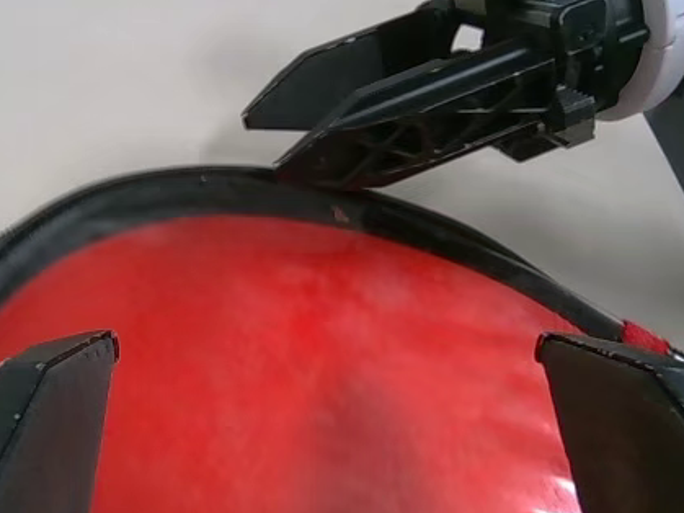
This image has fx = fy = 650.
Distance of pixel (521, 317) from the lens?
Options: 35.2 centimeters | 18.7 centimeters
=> 18.7 centimeters
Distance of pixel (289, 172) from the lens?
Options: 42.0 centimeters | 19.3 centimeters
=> 19.3 centimeters
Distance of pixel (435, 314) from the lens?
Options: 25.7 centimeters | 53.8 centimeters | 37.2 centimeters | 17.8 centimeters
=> 17.8 centimeters
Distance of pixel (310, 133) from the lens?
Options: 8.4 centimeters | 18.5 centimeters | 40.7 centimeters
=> 18.5 centimeters
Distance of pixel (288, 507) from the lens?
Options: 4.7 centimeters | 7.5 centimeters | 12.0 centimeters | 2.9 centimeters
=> 12.0 centimeters
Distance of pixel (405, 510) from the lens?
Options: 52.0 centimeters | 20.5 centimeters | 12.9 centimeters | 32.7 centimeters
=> 12.9 centimeters
